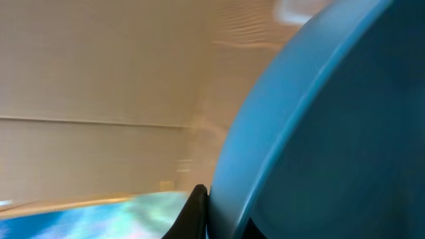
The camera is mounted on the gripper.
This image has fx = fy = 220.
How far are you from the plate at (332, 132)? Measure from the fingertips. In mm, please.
78 mm.
